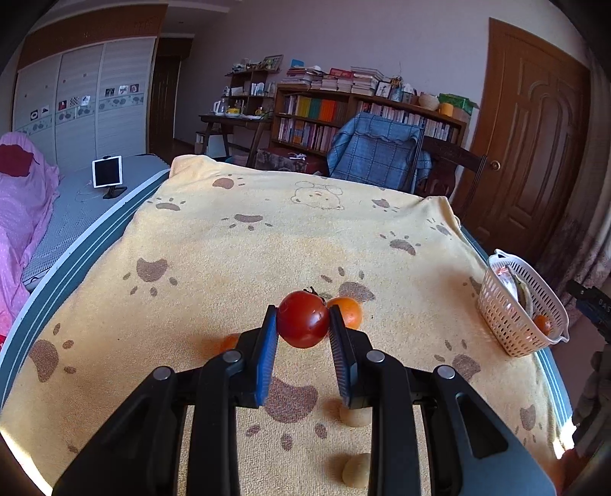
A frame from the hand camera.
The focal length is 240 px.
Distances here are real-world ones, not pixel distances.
pixel (353, 67) distance from pixel (243, 121) = 114.3 cm
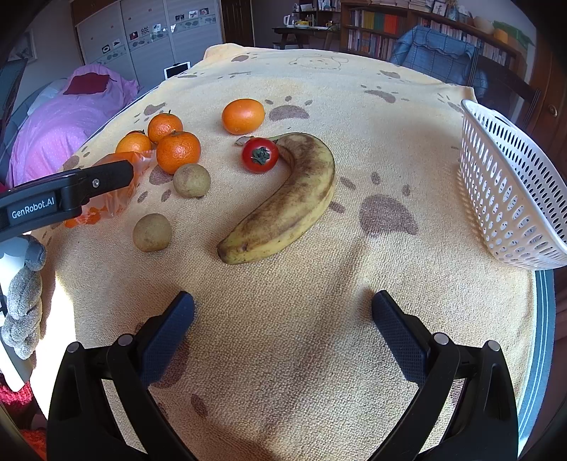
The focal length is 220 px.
pixel (215, 213) distance from pixel (209, 389) = 11.2 cm
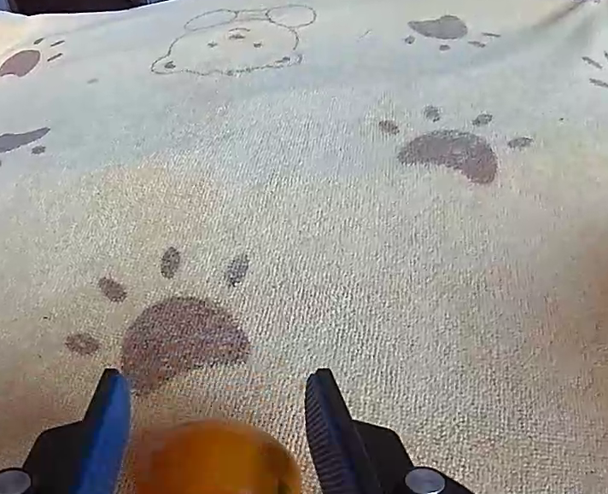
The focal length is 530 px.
pixel (329, 420) distance from pixel (472, 297) = 9.6 cm
